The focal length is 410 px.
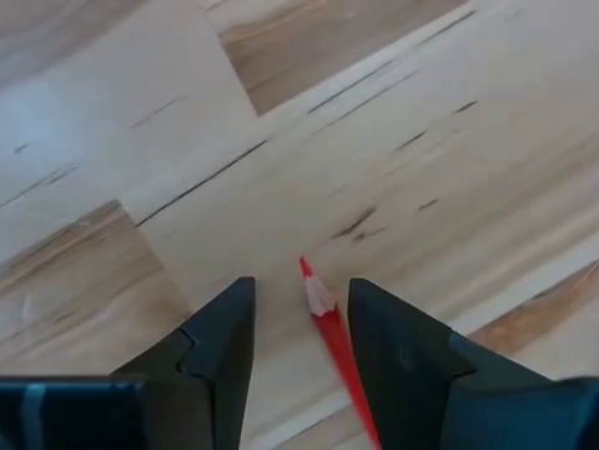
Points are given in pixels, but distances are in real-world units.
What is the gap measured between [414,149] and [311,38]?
0.039 metres

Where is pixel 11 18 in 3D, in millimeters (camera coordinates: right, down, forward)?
(-60, -43, 79)

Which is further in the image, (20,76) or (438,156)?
(438,156)

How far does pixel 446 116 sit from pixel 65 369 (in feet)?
0.389

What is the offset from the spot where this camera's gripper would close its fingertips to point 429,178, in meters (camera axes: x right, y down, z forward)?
(0.032, -0.033, 0.001)

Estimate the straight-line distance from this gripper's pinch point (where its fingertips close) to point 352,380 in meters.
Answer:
0.032

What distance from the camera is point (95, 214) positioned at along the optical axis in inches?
3.64

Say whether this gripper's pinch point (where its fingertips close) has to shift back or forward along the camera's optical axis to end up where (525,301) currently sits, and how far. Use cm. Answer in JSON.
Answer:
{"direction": "forward", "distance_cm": 1.9}

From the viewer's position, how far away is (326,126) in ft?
0.331

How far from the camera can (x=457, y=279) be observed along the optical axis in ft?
0.397

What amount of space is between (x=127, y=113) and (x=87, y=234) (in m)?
0.030

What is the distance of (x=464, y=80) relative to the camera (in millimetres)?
107

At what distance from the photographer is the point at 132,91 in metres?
0.088

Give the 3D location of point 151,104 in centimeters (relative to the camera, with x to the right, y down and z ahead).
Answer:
(-3.4, -2.7, 9.0)

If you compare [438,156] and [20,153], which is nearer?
[20,153]

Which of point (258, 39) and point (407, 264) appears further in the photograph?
point (407, 264)

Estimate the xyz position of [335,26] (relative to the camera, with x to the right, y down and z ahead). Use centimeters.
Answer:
(0.8, -4.6, 9.6)

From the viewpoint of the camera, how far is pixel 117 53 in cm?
8.6

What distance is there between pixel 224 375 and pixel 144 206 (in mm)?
49

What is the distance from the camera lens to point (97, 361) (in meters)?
0.101

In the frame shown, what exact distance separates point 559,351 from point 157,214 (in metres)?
0.134

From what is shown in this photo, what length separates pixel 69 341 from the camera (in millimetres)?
98

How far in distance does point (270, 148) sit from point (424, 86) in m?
0.042

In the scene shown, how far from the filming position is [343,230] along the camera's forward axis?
4.28 inches

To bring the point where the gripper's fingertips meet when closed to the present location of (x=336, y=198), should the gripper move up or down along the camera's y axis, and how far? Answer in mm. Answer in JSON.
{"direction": "up", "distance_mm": 27}
